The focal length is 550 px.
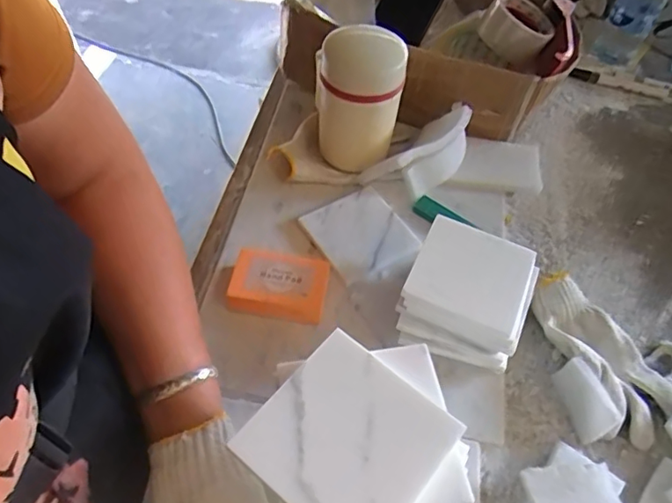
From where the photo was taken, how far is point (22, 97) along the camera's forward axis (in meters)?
0.281

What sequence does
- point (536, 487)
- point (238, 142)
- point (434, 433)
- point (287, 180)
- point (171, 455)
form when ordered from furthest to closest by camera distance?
point (238, 142) > point (287, 180) > point (536, 487) > point (171, 455) > point (434, 433)

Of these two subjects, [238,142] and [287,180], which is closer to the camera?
[287,180]

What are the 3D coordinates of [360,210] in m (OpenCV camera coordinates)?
(0.028, -0.047, 0.632)

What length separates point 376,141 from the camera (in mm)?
653

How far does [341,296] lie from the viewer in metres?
0.579

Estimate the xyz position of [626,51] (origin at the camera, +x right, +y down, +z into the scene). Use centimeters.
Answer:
(44.5, -30.6, 84.6)

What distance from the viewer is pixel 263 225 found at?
620 mm

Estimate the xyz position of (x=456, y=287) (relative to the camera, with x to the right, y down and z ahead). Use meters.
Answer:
(0.107, 0.032, 0.489)

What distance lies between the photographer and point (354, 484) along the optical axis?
30.5 centimetres

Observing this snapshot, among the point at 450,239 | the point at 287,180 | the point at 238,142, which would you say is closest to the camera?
the point at 450,239

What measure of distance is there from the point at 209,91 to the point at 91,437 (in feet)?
5.456

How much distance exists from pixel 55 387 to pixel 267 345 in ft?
0.885

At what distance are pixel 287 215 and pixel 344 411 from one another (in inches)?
13.31

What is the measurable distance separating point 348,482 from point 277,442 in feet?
0.151

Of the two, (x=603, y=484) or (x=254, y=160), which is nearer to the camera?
(x=603, y=484)

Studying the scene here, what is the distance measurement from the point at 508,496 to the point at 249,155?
0.477 metres

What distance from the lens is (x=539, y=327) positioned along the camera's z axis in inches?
22.43

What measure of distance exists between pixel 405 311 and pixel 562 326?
17.1 cm

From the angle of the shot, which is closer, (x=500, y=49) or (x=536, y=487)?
(x=536, y=487)

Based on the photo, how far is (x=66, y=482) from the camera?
0.319m

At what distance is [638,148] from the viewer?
743 millimetres

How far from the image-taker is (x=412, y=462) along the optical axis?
1.028 feet
